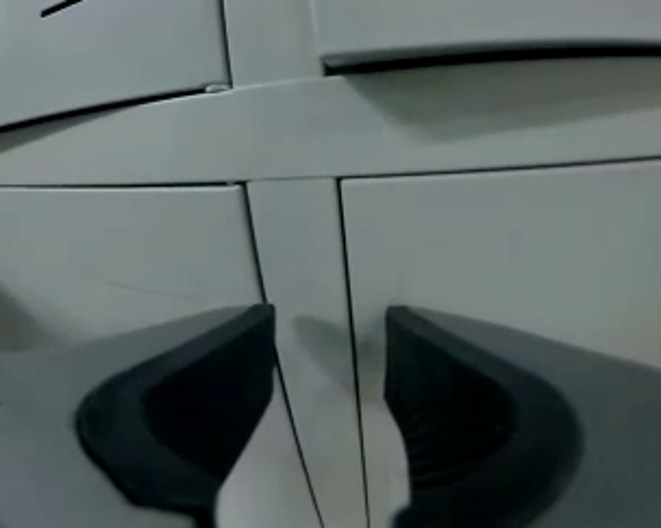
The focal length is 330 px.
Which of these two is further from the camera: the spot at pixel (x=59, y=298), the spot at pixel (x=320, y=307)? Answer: spot at pixel (x=59, y=298)
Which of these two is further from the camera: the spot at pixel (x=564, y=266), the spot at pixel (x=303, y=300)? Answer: spot at pixel (x=303, y=300)
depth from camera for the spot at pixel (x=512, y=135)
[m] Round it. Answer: 0.08
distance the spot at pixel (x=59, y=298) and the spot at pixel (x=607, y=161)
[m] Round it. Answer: 0.25
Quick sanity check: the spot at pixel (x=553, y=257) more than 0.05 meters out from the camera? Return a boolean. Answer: True
